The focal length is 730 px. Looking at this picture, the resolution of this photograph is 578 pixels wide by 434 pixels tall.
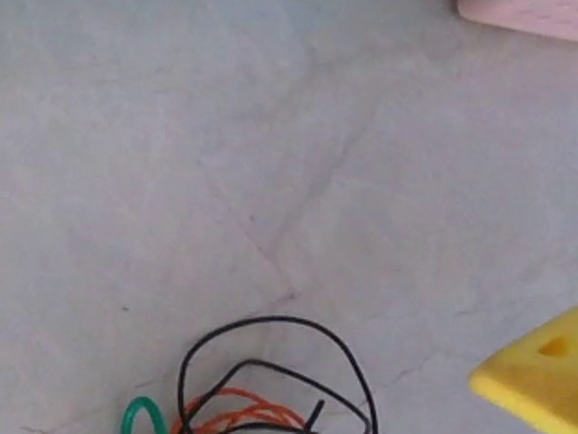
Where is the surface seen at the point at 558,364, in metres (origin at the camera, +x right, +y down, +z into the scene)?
(0.056, 0.031, 0.160)

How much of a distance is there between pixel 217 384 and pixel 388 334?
0.267ft

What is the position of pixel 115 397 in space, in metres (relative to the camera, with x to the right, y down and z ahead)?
(-0.050, 0.052, 0.204)

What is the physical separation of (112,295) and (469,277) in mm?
169

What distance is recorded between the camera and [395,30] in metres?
0.287

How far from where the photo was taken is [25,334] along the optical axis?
18.6 cm

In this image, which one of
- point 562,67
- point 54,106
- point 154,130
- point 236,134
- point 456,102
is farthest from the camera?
point 562,67

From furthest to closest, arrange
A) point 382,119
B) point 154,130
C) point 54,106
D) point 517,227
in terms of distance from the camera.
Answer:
1. point 517,227
2. point 382,119
3. point 154,130
4. point 54,106

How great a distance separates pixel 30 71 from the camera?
189 mm

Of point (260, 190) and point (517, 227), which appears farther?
point (517, 227)

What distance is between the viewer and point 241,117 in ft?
0.775

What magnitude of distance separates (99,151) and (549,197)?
23.4 cm

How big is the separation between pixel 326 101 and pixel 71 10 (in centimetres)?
9.9

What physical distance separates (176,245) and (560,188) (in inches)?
8.59

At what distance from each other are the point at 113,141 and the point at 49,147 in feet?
0.066

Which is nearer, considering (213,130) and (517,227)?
(213,130)

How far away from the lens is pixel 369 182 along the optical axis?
27.6cm

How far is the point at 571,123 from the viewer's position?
0.372m

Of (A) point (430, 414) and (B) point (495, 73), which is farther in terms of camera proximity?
(B) point (495, 73)

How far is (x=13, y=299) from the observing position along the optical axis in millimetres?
184

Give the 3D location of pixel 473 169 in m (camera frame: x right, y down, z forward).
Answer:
(0.076, -0.019, 0.319)

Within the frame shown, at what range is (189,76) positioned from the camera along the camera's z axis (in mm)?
223

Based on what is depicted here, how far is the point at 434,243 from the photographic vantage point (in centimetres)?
30.1
